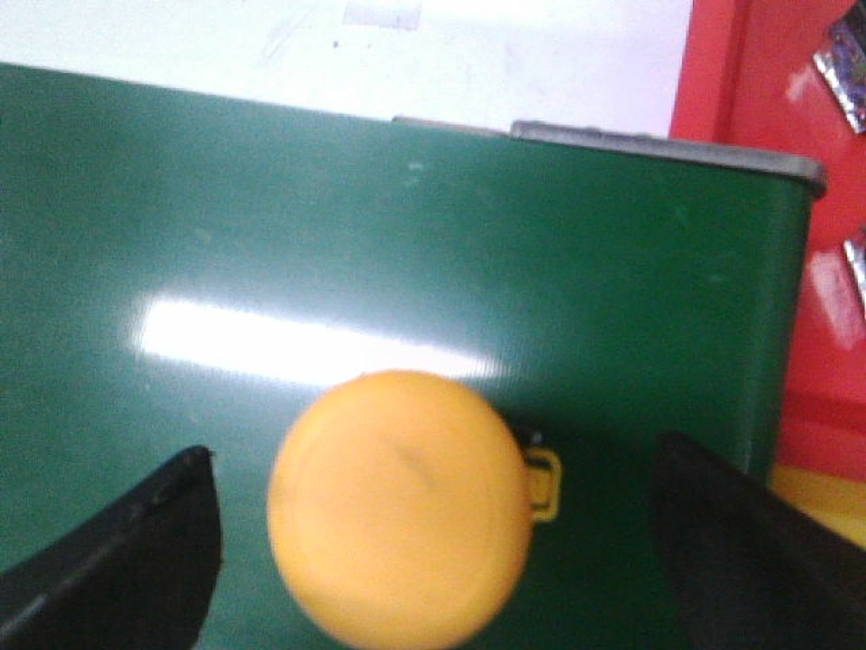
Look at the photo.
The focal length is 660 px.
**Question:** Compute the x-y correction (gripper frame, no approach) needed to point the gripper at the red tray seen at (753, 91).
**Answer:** 112 millimeters right; 59 millimeters up

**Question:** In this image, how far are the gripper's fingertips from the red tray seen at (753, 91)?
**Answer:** 201 millimeters

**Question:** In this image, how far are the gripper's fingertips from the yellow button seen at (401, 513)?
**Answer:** 22 millimeters

